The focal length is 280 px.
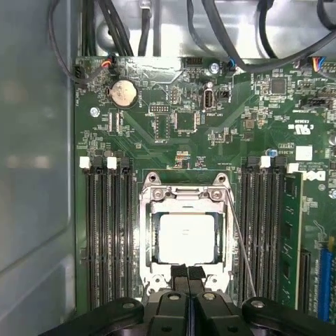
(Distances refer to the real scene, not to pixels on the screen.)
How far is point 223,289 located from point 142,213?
94mm

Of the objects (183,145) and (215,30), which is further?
(183,145)

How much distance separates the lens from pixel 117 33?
0.765ft

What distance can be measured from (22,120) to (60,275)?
0.418ft

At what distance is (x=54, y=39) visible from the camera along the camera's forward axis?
183 millimetres

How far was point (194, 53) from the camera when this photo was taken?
0.777 ft

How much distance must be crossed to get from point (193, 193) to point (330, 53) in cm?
16.8

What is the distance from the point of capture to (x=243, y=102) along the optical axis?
225 mm

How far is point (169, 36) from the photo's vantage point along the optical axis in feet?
0.780

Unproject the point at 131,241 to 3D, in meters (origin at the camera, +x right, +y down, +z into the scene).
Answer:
(-0.030, 0.061, 0.229)

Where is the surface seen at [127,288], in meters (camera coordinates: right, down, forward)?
(-0.034, 0.102, 0.231)

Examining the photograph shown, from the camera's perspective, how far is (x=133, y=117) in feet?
0.742

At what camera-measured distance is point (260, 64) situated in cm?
21.4

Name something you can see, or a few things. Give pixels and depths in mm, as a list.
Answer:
- cpu (188, 236): 221 mm

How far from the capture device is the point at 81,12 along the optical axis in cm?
23.7

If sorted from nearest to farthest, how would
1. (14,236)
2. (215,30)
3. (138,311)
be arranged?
1. (138,311)
2. (14,236)
3. (215,30)

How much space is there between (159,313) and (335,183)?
0.193 m

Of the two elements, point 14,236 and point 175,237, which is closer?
point 14,236
